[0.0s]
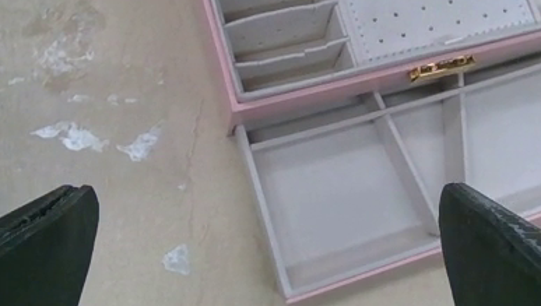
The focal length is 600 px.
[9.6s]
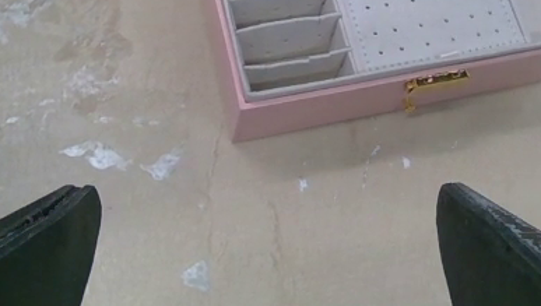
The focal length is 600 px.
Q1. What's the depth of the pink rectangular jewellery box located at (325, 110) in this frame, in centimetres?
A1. approximately 35 centimeters

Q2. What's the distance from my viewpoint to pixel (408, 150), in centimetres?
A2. approximately 40 centimeters

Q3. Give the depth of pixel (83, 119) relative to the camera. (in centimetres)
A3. approximately 38 centimeters

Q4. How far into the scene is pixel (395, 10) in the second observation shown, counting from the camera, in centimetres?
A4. approximately 34 centimeters

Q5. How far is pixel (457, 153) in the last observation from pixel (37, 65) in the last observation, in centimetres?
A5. approximately 28 centimeters

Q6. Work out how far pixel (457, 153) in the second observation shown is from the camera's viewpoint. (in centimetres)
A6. approximately 40 centimeters

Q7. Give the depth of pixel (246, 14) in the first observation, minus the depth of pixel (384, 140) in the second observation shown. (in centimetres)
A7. -8 centimeters

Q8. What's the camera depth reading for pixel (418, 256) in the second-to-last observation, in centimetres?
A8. approximately 36 centimeters

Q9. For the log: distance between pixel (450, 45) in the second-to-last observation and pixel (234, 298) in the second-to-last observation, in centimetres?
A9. approximately 19 centimeters

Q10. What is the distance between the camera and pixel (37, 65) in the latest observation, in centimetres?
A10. approximately 38 centimeters

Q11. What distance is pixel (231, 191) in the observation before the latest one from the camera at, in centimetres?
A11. approximately 36 centimeters

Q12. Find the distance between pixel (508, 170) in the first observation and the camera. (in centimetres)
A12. approximately 38 centimeters

